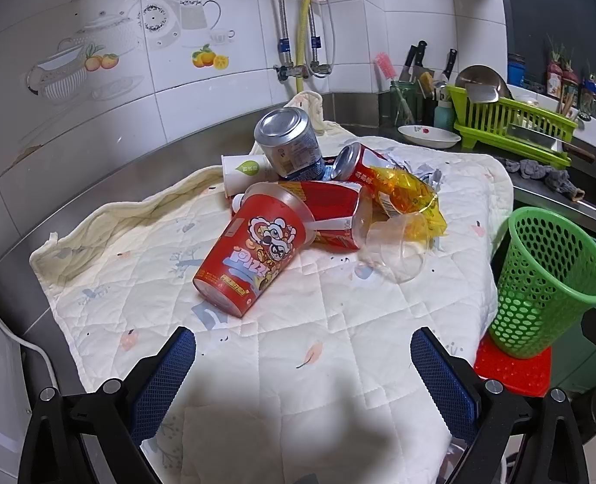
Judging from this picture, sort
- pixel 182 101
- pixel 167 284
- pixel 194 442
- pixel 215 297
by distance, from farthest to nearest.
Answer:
1. pixel 182 101
2. pixel 167 284
3. pixel 215 297
4. pixel 194 442

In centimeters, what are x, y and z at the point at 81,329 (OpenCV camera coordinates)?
(-26.7, 10.2, 23.4)

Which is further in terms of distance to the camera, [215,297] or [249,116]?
[249,116]

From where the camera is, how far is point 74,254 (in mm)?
295

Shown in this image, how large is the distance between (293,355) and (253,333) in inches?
1.71

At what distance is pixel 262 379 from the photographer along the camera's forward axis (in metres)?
0.188

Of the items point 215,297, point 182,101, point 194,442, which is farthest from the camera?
point 182,101

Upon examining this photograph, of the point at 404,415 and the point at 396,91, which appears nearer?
the point at 404,415

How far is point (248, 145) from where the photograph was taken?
1.971 ft

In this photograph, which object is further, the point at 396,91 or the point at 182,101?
the point at 396,91

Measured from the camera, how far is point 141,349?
213mm

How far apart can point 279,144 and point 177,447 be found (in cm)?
29.8

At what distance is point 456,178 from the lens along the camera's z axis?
1.412ft

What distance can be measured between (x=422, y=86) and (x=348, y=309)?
2.994ft

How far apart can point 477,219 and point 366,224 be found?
0.202 metres

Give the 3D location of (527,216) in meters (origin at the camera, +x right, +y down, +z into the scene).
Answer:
(0.483, -0.061, 0.406)

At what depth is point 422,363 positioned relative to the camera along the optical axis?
0.309 ft

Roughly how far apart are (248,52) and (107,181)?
17.57 inches

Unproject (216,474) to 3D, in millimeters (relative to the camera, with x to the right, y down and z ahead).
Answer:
(-58, 158, 124)

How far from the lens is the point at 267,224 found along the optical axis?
0.243 m

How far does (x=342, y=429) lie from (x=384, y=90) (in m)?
0.974

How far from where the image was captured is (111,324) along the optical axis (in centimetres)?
24.0

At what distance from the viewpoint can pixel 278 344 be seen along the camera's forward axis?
21.4 cm
